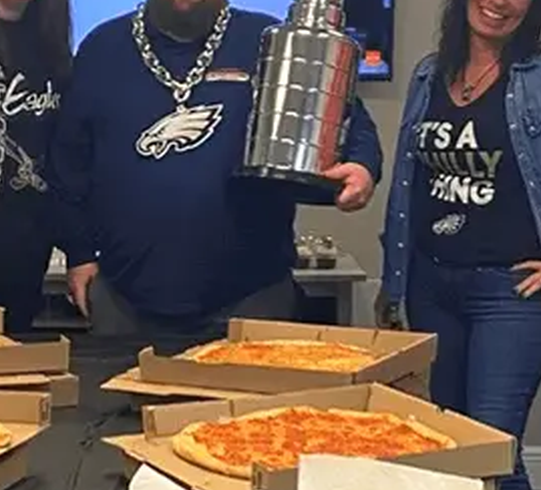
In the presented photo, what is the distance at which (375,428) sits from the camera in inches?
80.7

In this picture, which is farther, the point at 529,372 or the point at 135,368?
the point at 529,372

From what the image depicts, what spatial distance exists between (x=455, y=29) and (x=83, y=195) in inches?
33.8

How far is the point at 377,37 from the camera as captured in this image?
14.0ft

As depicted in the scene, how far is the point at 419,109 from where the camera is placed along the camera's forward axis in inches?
127

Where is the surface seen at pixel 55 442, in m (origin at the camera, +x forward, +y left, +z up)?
(2.20, 0.31, -0.28)

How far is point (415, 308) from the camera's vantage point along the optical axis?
10.7 ft

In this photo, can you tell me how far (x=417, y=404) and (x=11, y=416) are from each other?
55cm

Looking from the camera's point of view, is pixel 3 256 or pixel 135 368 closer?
pixel 135 368

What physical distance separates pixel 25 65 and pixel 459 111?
88 centimetres

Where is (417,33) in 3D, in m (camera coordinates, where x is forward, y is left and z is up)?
(4.36, -0.42, 0.60)

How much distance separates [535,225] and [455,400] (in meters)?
0.40

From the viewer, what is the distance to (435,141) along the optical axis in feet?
10.4

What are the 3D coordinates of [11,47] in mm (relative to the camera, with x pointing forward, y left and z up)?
(3023, 515, 393)

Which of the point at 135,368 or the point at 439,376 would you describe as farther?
the point at 439,376

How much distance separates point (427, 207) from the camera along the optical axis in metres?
3.19

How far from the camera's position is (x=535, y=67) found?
10.3ft

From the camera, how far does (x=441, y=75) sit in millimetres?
3226

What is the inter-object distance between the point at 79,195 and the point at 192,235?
262mm

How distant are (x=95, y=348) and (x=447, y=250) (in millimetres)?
795

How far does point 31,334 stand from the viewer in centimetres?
301
